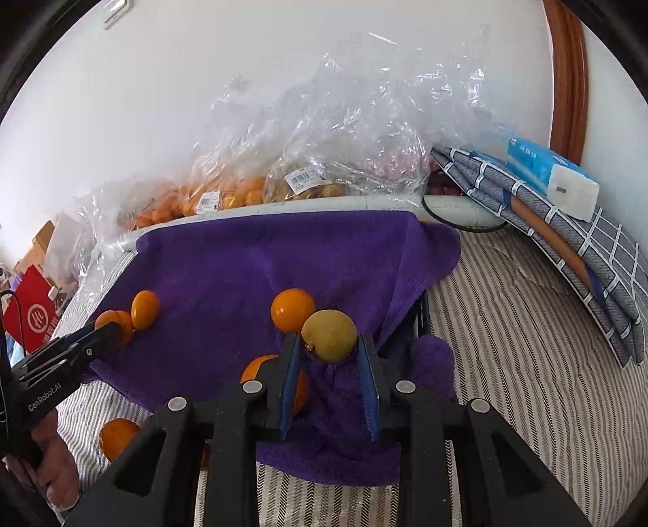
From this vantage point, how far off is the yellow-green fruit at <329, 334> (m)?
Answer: Depth: 0.11 meters.
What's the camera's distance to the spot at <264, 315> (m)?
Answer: Its depth is about 0.20 meters.
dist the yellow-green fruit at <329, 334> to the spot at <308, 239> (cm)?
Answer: I'd say 15 centimeters.
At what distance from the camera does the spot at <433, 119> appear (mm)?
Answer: Around 187 millimeters.
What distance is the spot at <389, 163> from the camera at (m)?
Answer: The spot at <389, 163> sits about 0.25 meters away.
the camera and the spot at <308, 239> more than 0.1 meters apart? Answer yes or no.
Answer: yes
